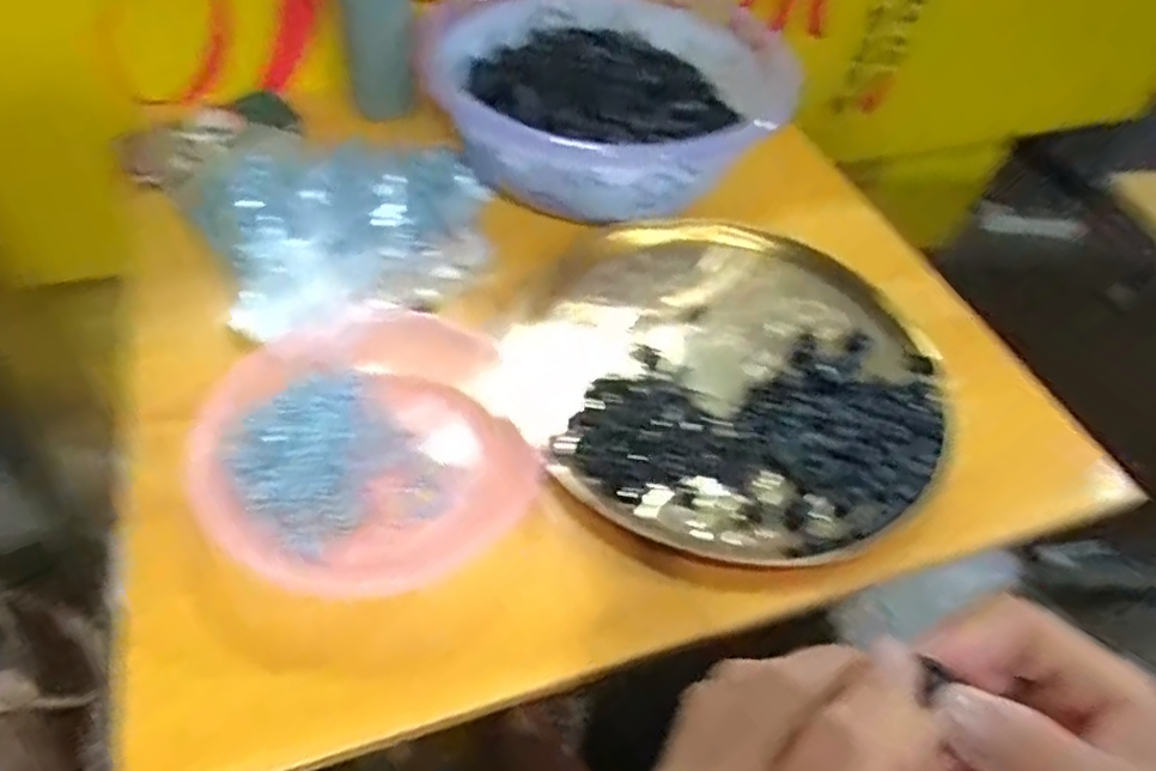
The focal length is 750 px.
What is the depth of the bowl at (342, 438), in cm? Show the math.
Edge pixels: (185, 466), (541, 466)
Real size: about 21.3 cm
Size in the image = 541 - 185 = 356 px
Depth = focal length * real size / size in the image = 750 * 21.3 / 356 = 44.9 cm
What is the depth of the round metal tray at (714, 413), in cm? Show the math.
Edge pixels: (484, 392), (945, 395)
Real size: about 31.2 cm
Size in the image = sqrt((945 - 484)^2 + (395 - 392)^2) = 461 px
Depth = focal length * real size / size in the image = 750 * 31.2 / 461 = 50.8 cm
